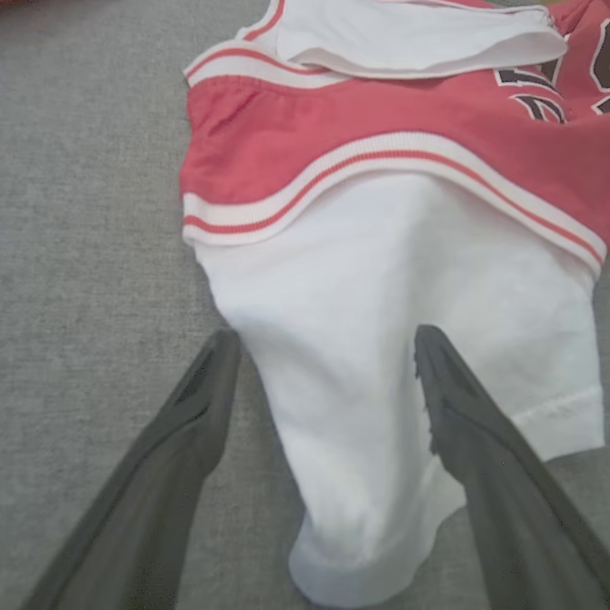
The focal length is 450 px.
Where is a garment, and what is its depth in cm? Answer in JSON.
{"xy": [403, 204], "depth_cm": 11.7}
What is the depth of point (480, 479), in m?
0.072
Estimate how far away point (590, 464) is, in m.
0.131
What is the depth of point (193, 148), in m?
0.144
